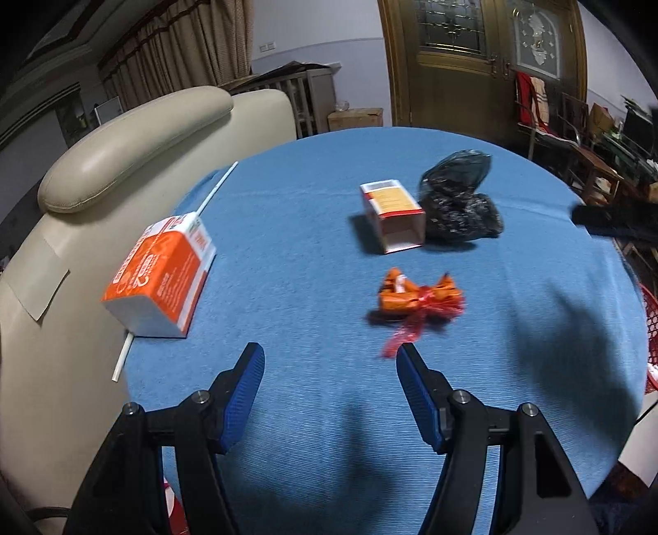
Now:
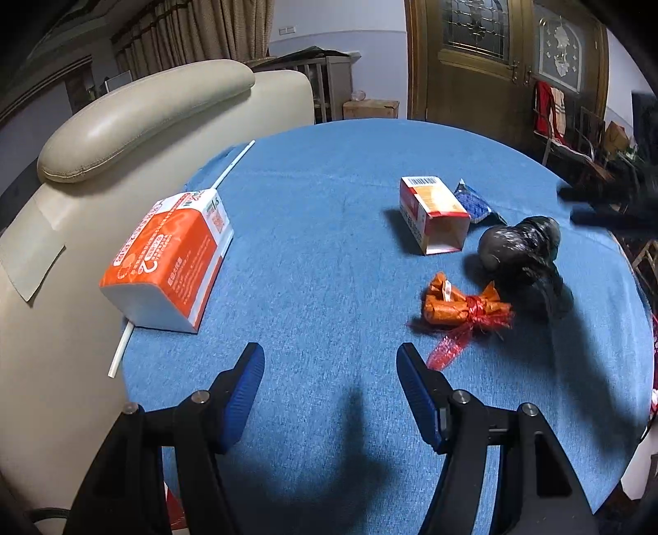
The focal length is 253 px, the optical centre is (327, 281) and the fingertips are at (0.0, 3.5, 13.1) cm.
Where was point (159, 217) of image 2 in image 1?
[149, 240]
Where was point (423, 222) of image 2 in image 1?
[379, 224]
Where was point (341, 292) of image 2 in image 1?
[305, 293]
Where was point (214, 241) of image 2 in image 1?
[198, 258]
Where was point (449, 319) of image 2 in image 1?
[399, 308]
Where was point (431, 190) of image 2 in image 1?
[387, 193]
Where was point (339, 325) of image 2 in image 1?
[302, 322]
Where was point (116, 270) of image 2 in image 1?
[115, 287]
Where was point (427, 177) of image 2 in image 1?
[385, 181]
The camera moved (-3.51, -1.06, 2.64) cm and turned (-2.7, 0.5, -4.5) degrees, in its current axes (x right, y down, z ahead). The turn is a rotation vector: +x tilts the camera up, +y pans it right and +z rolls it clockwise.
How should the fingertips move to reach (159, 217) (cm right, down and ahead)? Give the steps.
Match in image 1: (149, 240)
Lens distortion: too large to triangulate
Estimated depth ≈ 19.9 cm
Right of the camera ≈ -16.2 cm
Down from the camera ≈ -6.2 cm
From the fingertips = (right, down, depth) − fingertips = (-16.2, -6.2, 19.9) − (0.0, 3.5, 13.1) = (-16.2, -9.7, 6.8) cm
If I closed now, would that point be between the fingertips? no
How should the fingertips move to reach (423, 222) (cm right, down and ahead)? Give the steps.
Match in image 1: (379, 224)
Lens distortion: too large to triangulate
Estimated depth ≈ 22.0 cm
Right of the camera ≈ 9.0 cm
Down from the camera ≈ -5.5 cm
From the fingertips = (right, down, depth) − fingertips = (9.0, -5.5, 22.0) − (0.0, 3.5, 13.1) = (9.0, -9.0, 8.9) cm
If I closed now, would that point be between the fingertips? no
